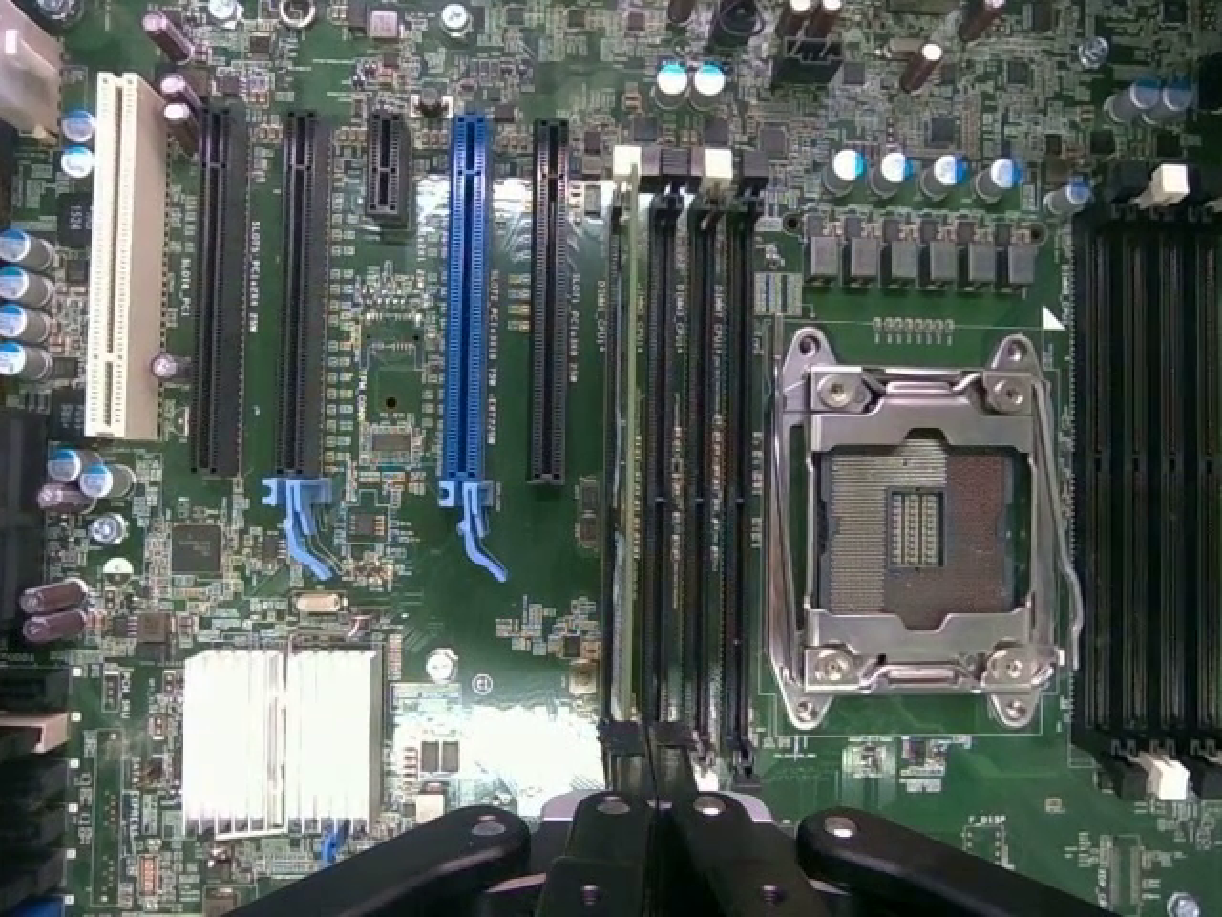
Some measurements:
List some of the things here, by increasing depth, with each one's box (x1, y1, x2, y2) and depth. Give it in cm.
- silver heatsink: [183, 650, 382, 837]; 17.9 cm
- green motherboard: [0, 0, 1222, 917]; 18.9 cm

